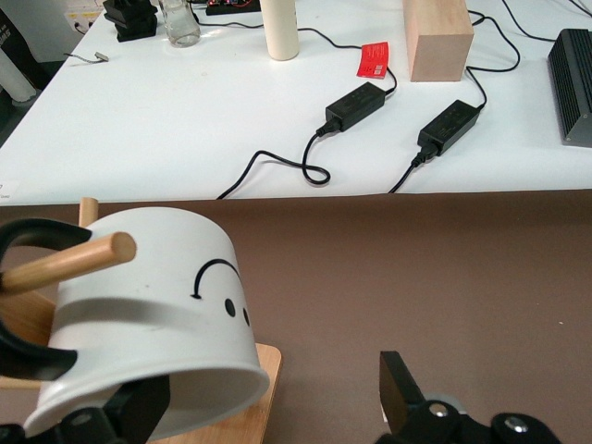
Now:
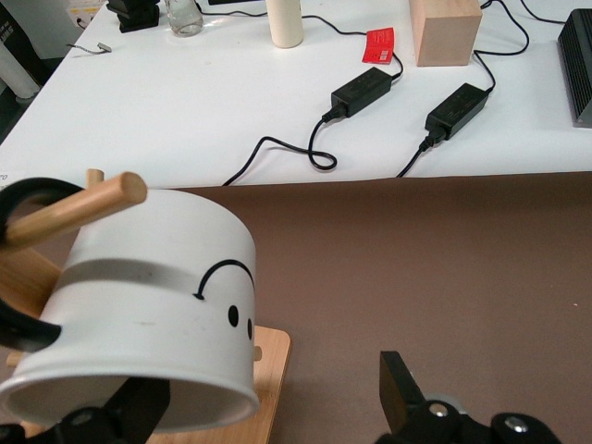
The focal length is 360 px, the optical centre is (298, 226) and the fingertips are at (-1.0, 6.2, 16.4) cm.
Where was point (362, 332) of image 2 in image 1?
[352, 348]
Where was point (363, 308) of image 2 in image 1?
[354, 324]
